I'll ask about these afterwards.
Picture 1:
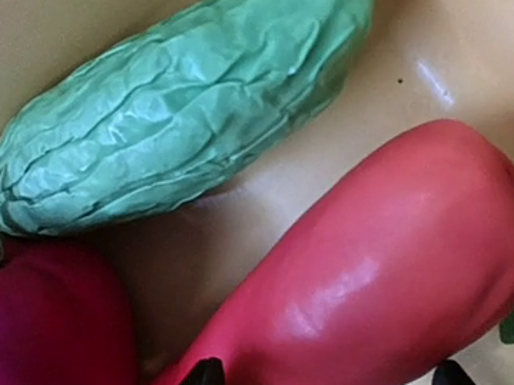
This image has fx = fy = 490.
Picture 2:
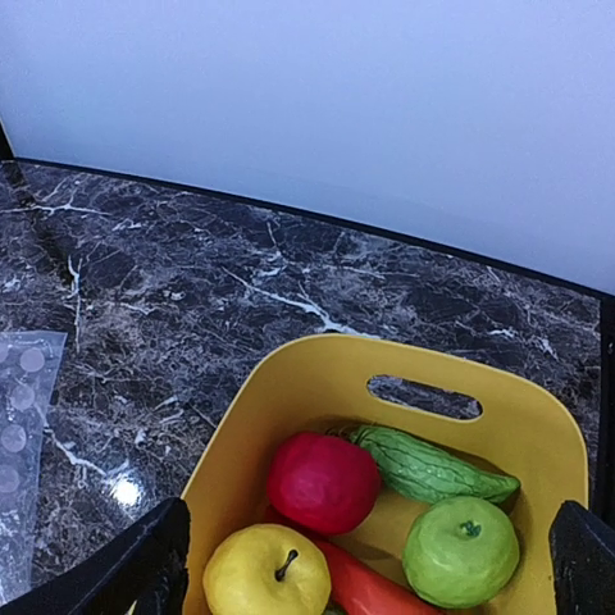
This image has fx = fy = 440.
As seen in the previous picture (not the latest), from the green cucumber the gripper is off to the right.
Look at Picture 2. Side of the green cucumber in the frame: right.
